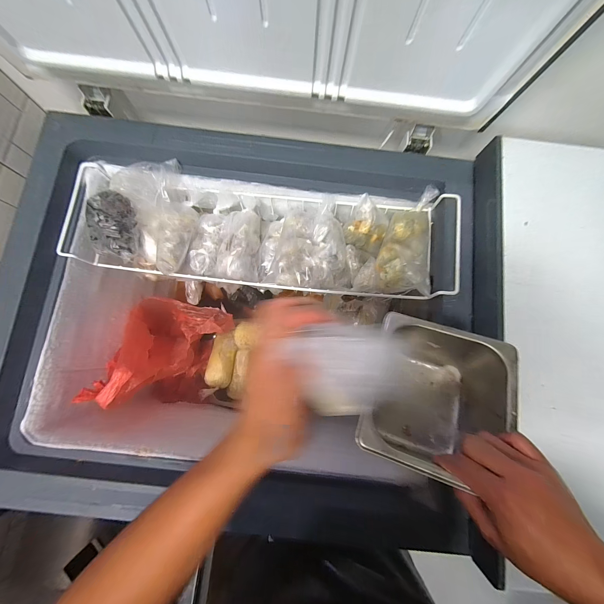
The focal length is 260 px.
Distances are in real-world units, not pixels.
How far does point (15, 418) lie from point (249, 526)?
0.425 metres

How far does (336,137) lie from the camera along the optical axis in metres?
0.589

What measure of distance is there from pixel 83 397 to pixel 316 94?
0.647 meters

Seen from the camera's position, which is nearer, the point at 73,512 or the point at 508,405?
the point at 508,405

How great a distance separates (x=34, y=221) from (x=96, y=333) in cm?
25.0

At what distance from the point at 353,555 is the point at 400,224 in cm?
57.2

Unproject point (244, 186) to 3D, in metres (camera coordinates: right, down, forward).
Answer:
(-0.120, -0.241, 0.537)

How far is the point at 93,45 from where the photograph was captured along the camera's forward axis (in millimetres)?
366

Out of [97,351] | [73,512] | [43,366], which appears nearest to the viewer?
[73,512]

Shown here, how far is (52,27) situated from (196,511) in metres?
0.618

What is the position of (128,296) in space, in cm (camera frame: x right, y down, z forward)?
(-45.4, -1.5, 67.4)

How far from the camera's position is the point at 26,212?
453mm

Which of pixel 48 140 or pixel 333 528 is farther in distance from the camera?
pixel 48 140

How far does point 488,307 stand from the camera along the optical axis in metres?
0.430

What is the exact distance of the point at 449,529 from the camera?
0.395 meters

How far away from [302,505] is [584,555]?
354mm

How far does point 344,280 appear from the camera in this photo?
1.844 ft

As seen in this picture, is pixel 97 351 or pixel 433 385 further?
pixel 97 351

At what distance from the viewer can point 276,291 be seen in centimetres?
64.4

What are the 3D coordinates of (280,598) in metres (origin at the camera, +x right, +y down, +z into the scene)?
(-0.030, 0.408, 0.354)

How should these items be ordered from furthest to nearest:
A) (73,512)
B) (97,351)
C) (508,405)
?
1. (97,351)
2. (73,512)
3. (508,405)

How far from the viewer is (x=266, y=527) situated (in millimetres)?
408

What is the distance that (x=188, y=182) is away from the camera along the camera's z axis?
534 mm
